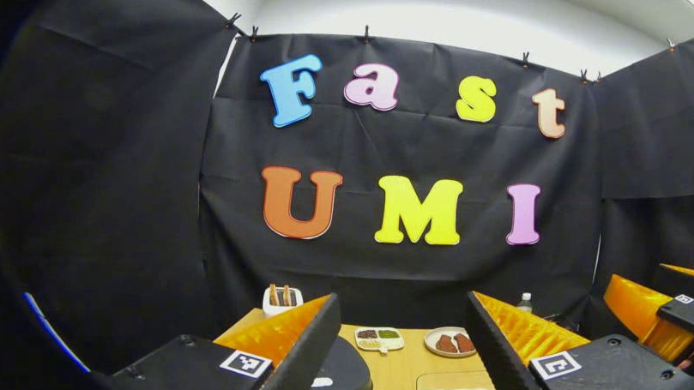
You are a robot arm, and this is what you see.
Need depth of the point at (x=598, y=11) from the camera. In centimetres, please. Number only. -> 95.6
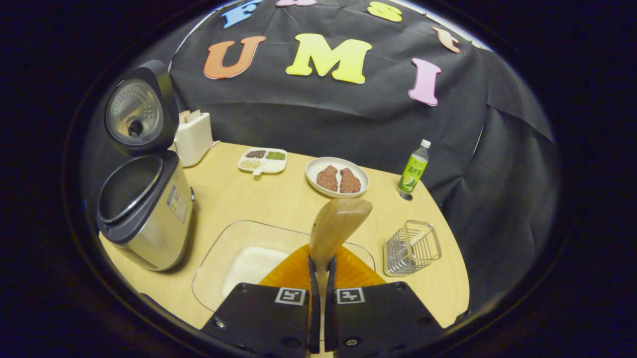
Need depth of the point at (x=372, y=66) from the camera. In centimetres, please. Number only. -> 48.7
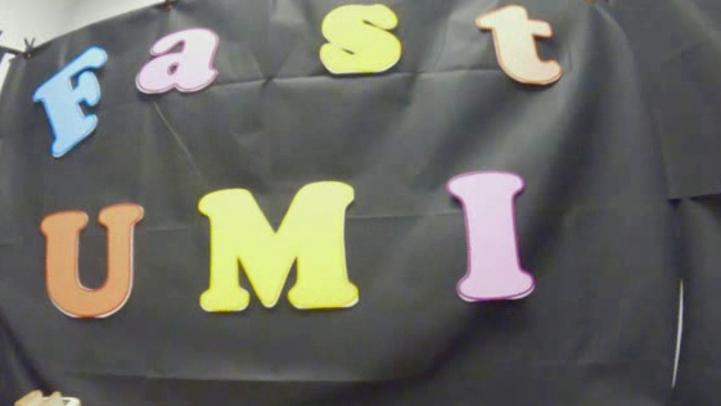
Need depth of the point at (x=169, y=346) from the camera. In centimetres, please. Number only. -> 80.1
